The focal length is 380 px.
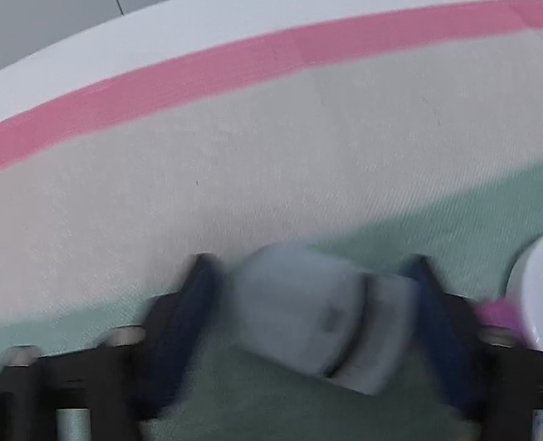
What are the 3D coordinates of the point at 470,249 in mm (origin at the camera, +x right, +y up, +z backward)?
(73, -13, -126)

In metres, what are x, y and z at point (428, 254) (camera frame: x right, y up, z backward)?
(0.056, -0.013, -0.127)

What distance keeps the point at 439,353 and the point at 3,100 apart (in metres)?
0.25

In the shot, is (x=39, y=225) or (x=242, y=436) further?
(x=39, y=225)

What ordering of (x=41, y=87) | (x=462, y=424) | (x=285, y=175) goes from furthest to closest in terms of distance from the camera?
(x=41, y=87) > (x=285, y=175) > (x=462, y=424)

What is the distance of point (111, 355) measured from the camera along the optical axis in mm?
75

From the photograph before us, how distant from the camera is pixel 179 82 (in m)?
0.17

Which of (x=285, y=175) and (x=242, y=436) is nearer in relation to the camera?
(x=242, y=436)

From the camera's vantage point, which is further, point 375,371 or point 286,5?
point 286,5

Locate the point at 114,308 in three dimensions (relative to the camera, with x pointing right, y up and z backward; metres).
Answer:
(-0.058, -0.034, -0.129)

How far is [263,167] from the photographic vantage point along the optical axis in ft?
0.48

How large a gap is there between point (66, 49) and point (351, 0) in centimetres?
17.7

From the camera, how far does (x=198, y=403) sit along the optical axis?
0.11 m

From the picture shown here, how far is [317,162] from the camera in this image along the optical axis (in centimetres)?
14.6

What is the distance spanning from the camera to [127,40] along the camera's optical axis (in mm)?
188

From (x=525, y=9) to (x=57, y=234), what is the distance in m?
0.30

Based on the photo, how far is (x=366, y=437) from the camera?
0.10 metres

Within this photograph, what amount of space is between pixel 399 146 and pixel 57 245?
0.487ft

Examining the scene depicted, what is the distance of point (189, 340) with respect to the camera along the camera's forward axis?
0.309 feet

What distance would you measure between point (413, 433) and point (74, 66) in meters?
0.24

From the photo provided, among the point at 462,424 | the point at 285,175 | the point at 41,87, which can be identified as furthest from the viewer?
the point at 41,87

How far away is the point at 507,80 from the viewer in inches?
6.12

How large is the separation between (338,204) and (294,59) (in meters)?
0.08
